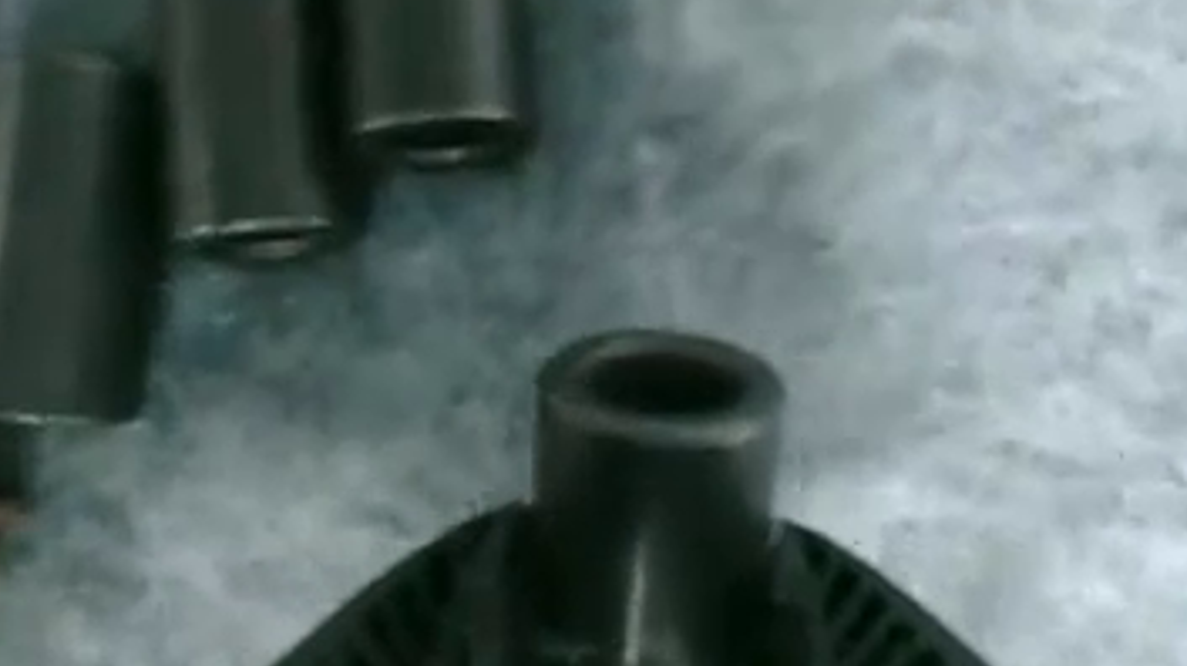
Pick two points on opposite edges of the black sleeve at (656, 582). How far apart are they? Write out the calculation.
Actual size ≈ 2.0 cm
Endpoints: (514, 564), (764, 596)
Size in pixels = sqrt((764 - 514)^2 + (596 - 564)^2) = 252 px
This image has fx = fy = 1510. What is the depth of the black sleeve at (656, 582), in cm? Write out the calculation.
Distance = focal length * actual size / size in pixels = 1510 * 2.0 / 252 = 12.0 cm
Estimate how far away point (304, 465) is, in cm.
14.9
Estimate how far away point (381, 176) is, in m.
0.149
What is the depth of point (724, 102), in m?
0.148
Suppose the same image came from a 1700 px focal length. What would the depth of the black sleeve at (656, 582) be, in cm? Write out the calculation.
Distance = focal length * actual size / size in pixels = 1700 * 2.0 / 252 = 13.5 cm
